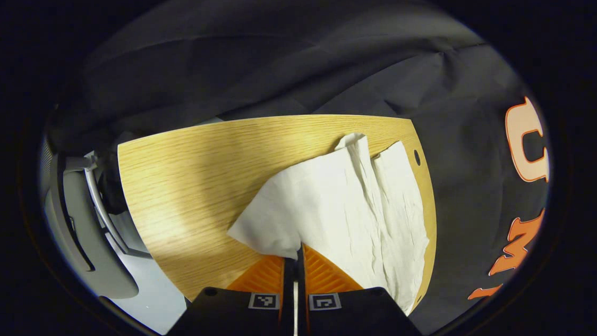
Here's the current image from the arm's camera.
What depth would a depth sensor at the camera report for the spot at pixel (332, 163)? Round it. Say it as you would aloud.
Answer: Eight inches.
Find which of the spot at pixel (287, 260) and the spot at pixel (292, 217) lies farther from the camera.
Answer: The spot at pixel (292, 217).
Find out if the light wooden table at pixel (188, 183) is farther than 5.7 inches from the camera
Answer: Nope.
how far away is the spot at pixel (391, 220) from the camera in this shot
Round it. Say it as you would aloud.
Answer: Ten inches.
How far off is the spot at pixel (324, 193) from whoever took this picture? Round it. Say it as you would aloud.
Answer: Seven inches.
Report the depth value at the spot at pixel (380, 135). Round it. Say it as you would aloud.
Answer: Thirteen inches.
Report the point-to-point distance between the spot at pixel (373, 284) and the light wooden table at pixel (188, 183). Round it. Say it as you would aloud.
Answer: Twelve inches.
